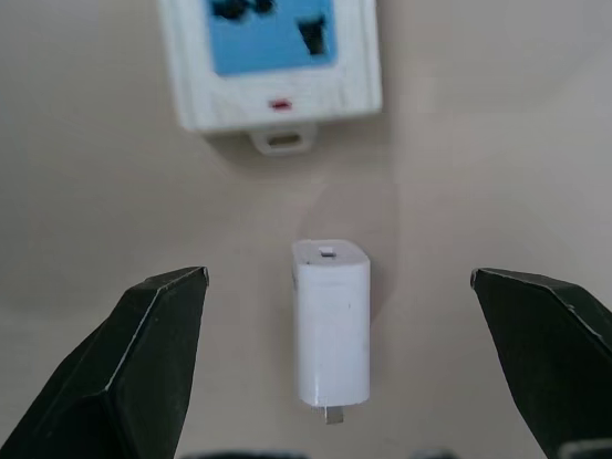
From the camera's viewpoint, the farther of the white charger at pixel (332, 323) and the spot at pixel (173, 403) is the white charger at pixel (332, 323).
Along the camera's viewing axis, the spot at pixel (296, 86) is 12.0 cm out.
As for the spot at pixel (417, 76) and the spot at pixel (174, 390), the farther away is the spot at pixel (417, 76).
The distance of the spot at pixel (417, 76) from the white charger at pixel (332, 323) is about 9.1 cm.
